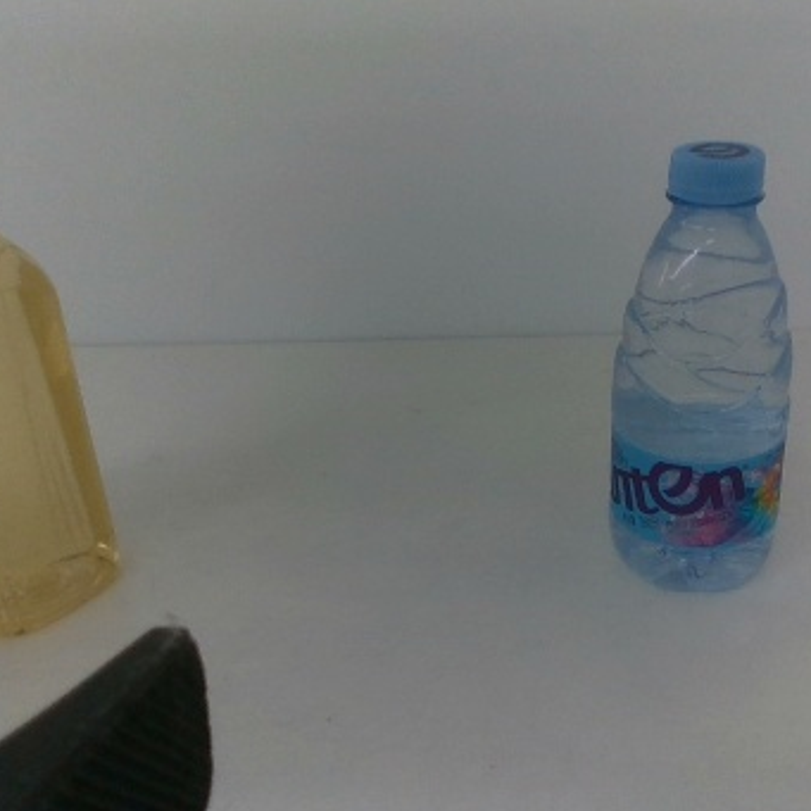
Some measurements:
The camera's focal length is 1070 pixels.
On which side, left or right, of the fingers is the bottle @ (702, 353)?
right
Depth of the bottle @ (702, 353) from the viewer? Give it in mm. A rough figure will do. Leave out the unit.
365
